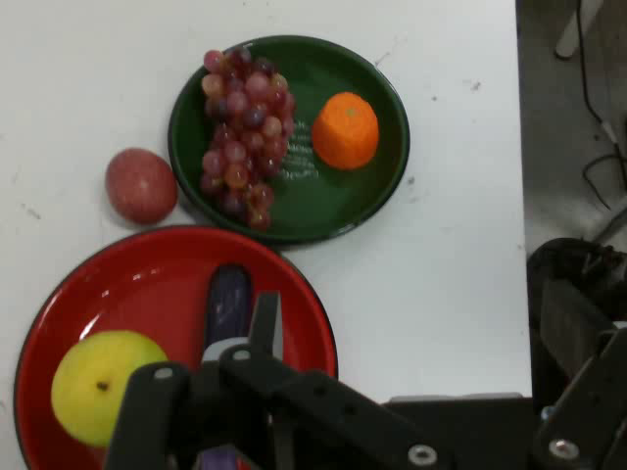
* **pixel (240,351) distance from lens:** 5.4 in.
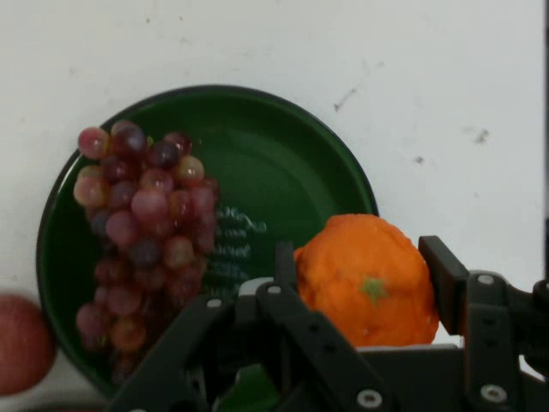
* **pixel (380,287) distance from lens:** 6.6 in.
